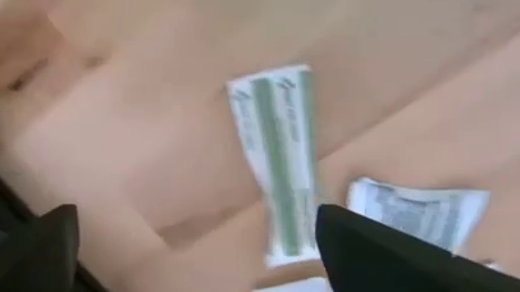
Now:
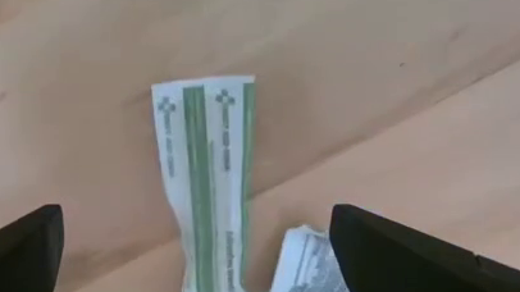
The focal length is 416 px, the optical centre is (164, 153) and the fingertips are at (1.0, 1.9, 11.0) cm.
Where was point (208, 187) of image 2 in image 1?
[280, 154]
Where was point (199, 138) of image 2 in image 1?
[269, 117]
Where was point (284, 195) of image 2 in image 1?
[347, 154]
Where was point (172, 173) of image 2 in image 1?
[251, 146]
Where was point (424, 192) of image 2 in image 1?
[472, 141]
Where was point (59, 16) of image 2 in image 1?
[154, 42]
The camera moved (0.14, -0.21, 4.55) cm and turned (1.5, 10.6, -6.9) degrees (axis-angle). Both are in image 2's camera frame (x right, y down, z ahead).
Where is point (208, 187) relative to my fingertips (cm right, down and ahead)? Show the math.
Match in image 1: (280, 154)
Lens distortion: small
With the camera's turn undone = (280, 154) rotated by (-1.5, -10.6, 6.9) degrees = (199, 174)
Disparity in y = 174 - 187 = -13 px
Pixels from centre = 174 - 153 = 21 px
Depth = (focal length * move down - pixels from centre * move ahead) / disparity = (416 * (-0.21) - 21 * 4.55) / (-13) = (-87.36 - 95.55) / (-13) = -182.91 / (-13) = 14.1 cm
Right of the camera = (x - centre x) * depth / focal length = (208 - 164) * 14.1 / 416 = 1.5 cm
Down from the camera = (y - centre y) * depth / focal length = (187 - 153) * 14.1 / 416 = 1.2 cm
From the fingertips = (right, down, depth) - fingertips = (1.5, 1.2, 14.1) - (1.0, 1.9, 11.0) = (0.5, -0.7, 3.1) cm
Is that point where the fingertips would close? no
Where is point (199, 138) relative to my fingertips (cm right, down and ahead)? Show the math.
Match in image 1: (269, 117)
Lens distortion: small
With the camera's turn undone = (269, 117) rotated by (-1.5, -10.6, 6.9) degrees = (193, 137)
Disparity in x = 193 - 199 = -6 px, too small to triangulate
Depth ≈ 14.0 cm
Right of the camera = (x - centre x) * depth / focal length = (199 - 164) * 14.0 / 416 = 1.2 cm
Down from the camera = (y - centre y) * depth / focal length = (138 - 153) * 14.0 / 416 = -0.5 cm
From the fingertips = (right, down, depth) - fingertips = (1.2, -0.5, 14.0) - (1.0, 1.9, 11.0) = (0.2, -2.4, 3.0) cm
Is that point where the fingertips would close? no
